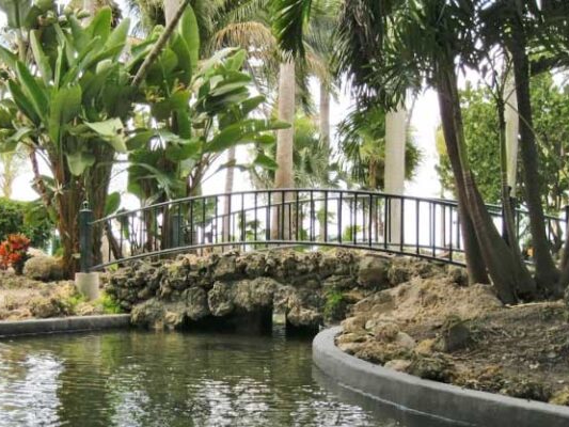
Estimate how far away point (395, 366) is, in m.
8.15
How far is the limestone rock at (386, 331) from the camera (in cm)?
943.0
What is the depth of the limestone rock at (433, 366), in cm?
757.4
